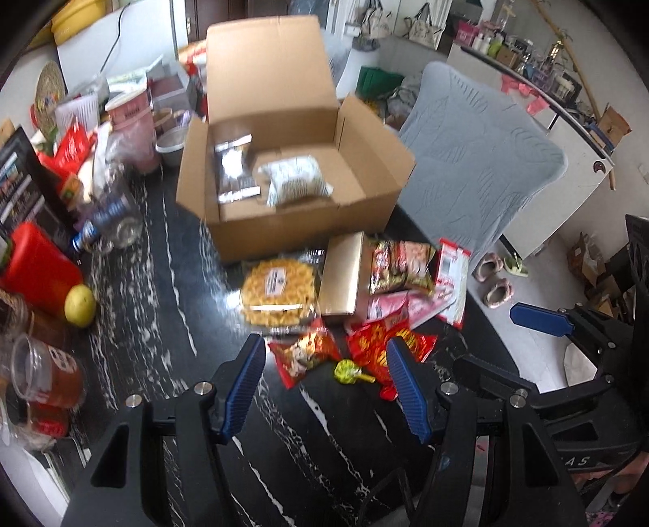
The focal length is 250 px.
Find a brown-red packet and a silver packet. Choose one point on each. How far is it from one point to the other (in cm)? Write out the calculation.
Brown-red packet: pixel (400, 270), depth ≈ 28.6 cm
Silver packet: pixel (233, 170), depth ≈ 34.3 cm
Offset in the image plane ≈ 27.6 cm
Depth offset = 34.3 - 28.6 = 5.7 cm
Distance = √(offset in the image plane² + depth offset²) = √(27.6² + 5.7²) = 28.2 cm
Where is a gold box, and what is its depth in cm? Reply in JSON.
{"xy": [341, 280], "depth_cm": 26.9}
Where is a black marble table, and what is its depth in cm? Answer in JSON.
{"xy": [162, 308], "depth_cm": 27.1}
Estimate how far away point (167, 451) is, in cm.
18.9
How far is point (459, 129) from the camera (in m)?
0.490
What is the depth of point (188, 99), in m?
0.410
